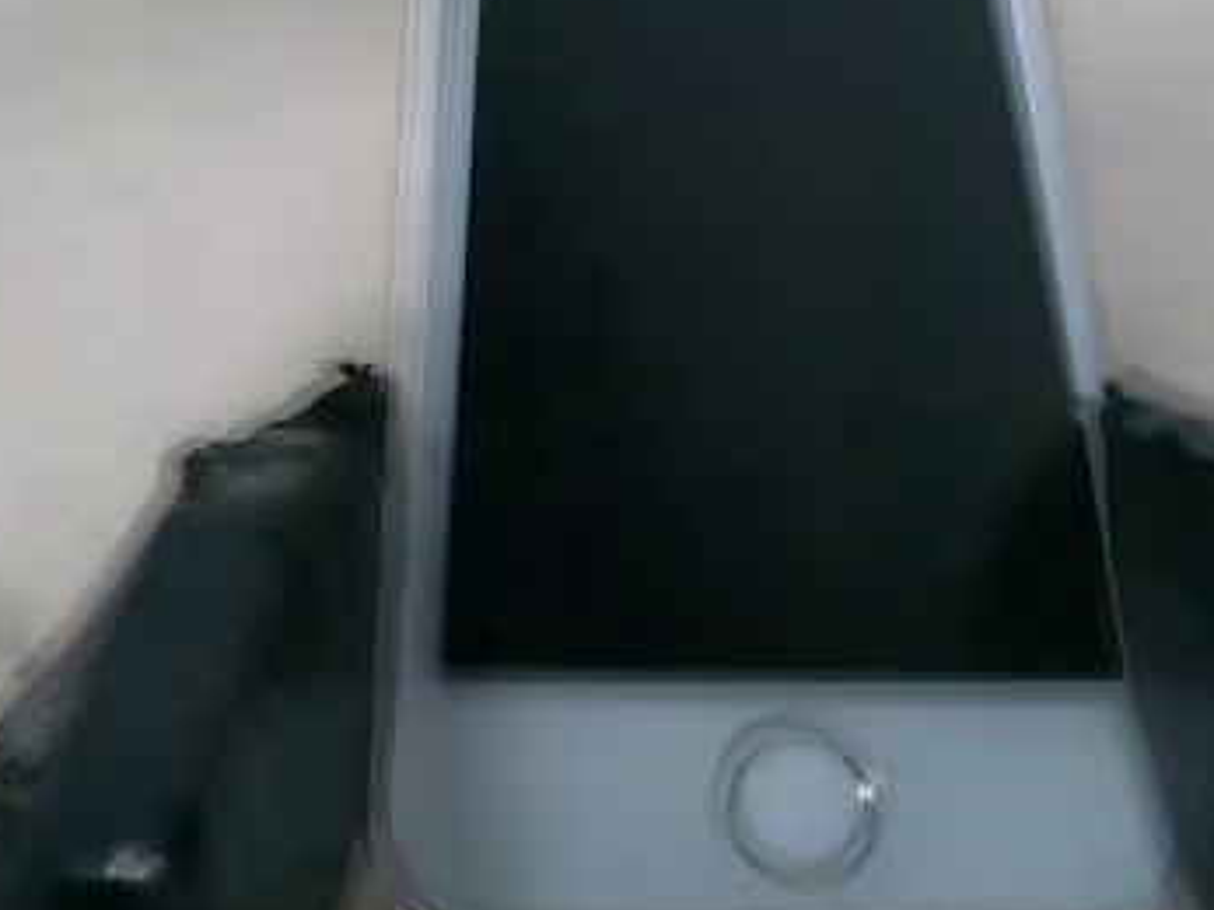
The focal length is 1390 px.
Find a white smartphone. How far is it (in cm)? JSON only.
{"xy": [753, 652], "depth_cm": 9.3}
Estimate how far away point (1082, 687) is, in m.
0.093
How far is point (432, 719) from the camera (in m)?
0.091
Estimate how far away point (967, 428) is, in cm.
10.2
